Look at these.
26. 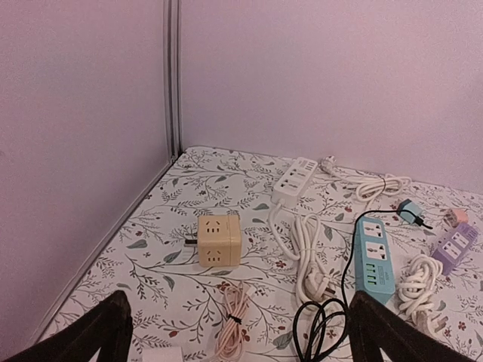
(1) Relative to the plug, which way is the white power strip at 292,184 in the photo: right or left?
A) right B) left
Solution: A)
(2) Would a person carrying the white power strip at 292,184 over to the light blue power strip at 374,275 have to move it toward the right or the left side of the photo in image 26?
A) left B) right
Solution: B)
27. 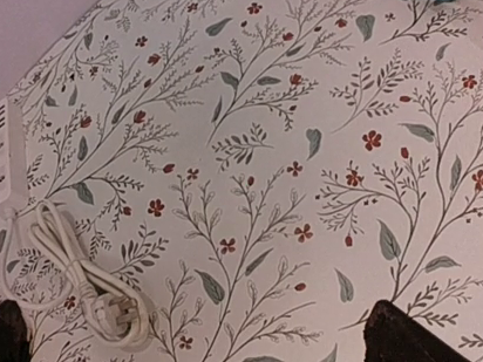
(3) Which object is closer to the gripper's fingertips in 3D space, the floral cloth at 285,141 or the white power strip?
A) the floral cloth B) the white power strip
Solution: A)
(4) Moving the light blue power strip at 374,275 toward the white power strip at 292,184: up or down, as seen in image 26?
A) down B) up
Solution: B)
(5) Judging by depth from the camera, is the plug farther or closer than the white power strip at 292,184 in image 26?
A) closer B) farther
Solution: A)
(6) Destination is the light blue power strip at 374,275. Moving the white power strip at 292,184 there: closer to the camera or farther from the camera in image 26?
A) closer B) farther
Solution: A)
